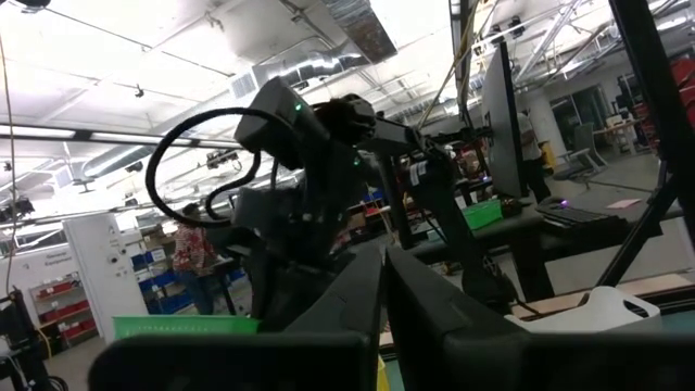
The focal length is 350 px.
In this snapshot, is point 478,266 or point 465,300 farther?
point 478,266

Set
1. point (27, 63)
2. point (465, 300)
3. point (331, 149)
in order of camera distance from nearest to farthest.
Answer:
point (465, 300)
point (331, 149)
point (27, 63)

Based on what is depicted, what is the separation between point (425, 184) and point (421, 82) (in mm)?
4858

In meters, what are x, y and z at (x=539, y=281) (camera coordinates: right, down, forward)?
(0.552, 0.242, 1.024)

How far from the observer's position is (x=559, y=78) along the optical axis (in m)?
4.79

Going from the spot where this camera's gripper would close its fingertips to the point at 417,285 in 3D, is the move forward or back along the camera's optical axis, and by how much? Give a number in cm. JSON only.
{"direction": "back", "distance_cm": 3.3}

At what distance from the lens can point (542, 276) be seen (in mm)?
1019

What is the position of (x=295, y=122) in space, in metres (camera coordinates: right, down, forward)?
(-0.047, -0.067, 0.305)

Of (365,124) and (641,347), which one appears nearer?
(641,347)

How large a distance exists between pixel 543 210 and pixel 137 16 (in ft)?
10.32

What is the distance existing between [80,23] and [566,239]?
338.9 centimetres

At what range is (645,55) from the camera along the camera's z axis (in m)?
0.54

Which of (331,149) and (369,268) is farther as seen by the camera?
(331,149)

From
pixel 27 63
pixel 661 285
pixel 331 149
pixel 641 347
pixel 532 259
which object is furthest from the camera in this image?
pixel 27 63

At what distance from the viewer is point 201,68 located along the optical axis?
3.66 meters

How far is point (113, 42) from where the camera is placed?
9.452 ft

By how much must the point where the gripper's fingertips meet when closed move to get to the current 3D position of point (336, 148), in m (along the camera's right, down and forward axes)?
(-0.024, -0.069, 0.237)

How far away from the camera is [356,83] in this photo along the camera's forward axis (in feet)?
16.52

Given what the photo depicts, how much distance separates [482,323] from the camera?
0.06 m

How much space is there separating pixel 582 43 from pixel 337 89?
3386 millimetres

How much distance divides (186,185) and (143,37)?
8.042 feet

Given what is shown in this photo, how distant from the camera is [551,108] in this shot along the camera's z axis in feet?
15.79

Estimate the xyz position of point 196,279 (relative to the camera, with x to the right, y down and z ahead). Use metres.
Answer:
(-1.848, 0.964, 4.191)

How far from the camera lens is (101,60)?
3016mm

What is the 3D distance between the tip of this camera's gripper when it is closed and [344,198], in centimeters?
23.3

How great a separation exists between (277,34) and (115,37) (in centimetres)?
140.1

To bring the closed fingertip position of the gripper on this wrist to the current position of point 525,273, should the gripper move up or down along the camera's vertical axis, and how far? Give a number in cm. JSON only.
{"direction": "down", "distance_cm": 20.1}
